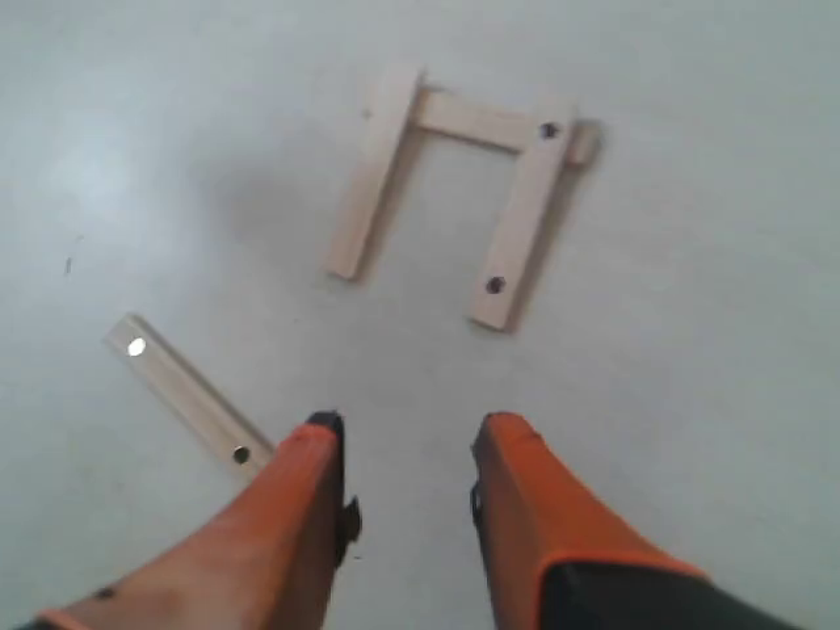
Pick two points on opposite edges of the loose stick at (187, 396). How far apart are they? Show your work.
Real size ≈ 2.0 cm
Edges: (174, 411), (205, 379)
Apparent size = √((205 - 174)² + (411 - 379)²) = 45 px
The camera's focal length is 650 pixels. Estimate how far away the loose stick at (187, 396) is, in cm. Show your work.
Distance from the camera = focal length · real size / apparent size = 650 · 2.0 / 45 = 28.9 cm
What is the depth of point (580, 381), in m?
0.272
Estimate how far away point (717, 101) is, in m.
0.289
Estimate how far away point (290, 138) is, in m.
0.328
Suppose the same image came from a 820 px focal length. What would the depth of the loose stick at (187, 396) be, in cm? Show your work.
Distance from the camera = focal length · real size / apparent size = 820 · 2.0 / 45 = 36.4 cm
